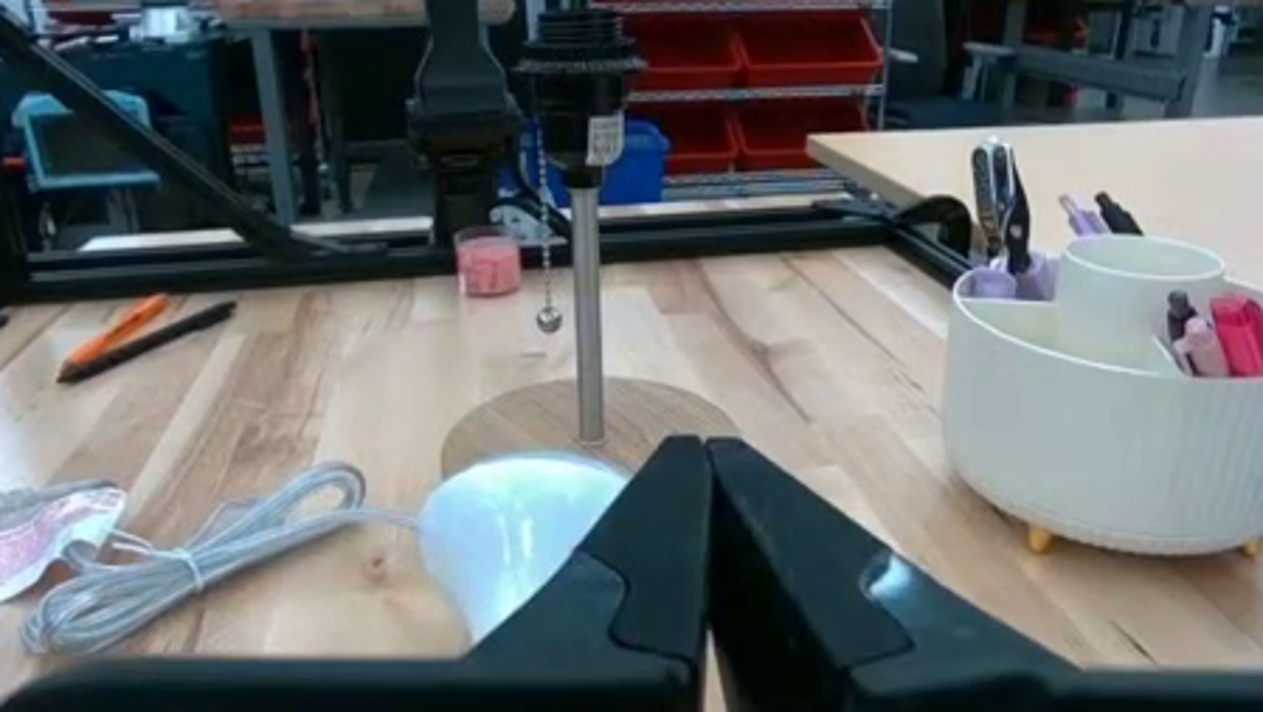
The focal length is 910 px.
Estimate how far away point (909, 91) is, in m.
3.627
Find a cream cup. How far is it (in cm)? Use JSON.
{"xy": [1135, 401], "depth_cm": 33.8}
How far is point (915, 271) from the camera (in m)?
0.725
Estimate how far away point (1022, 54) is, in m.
3.657
